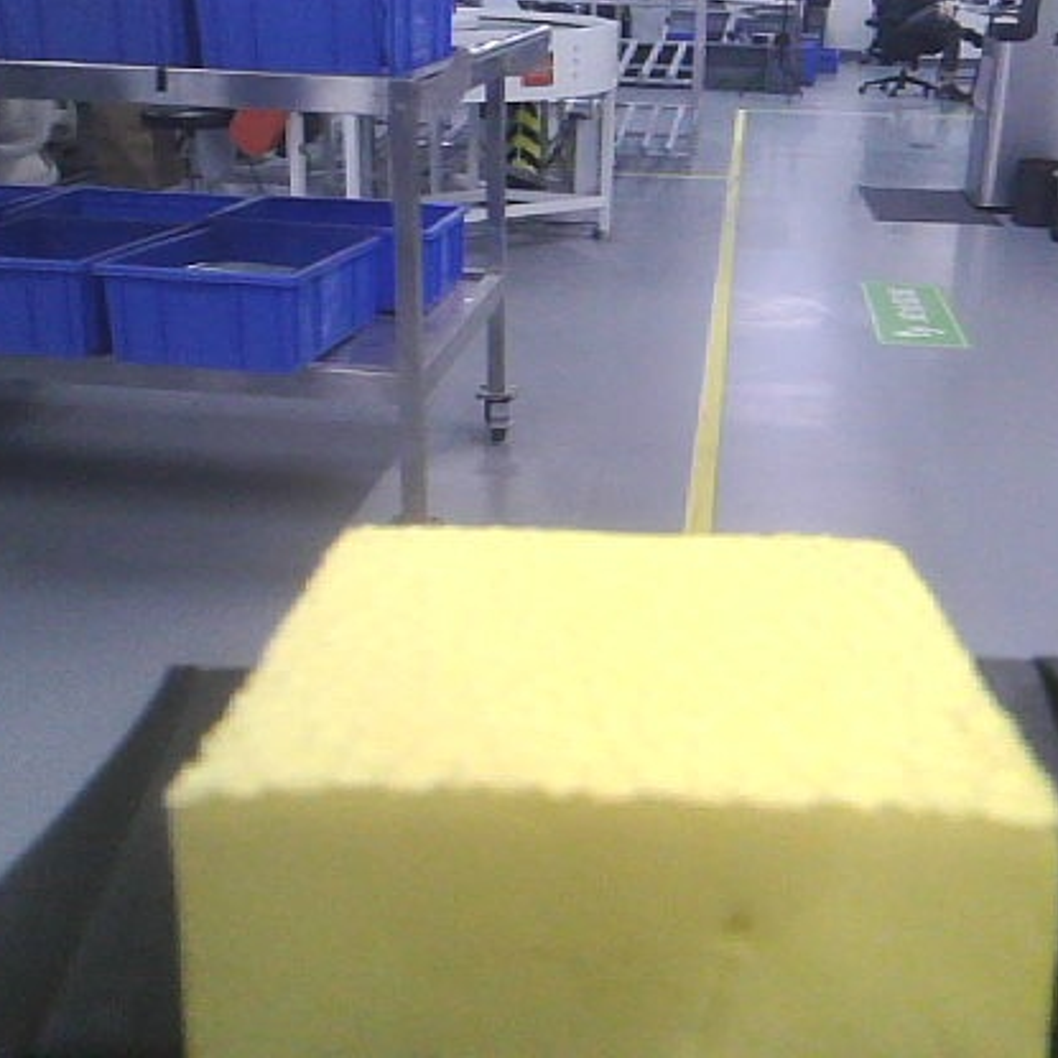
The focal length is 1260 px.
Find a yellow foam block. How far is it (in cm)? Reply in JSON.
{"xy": [618, 778], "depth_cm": 7.0}
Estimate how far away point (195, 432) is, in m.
2.806
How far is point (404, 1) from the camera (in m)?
1.958
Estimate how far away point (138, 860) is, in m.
0.084
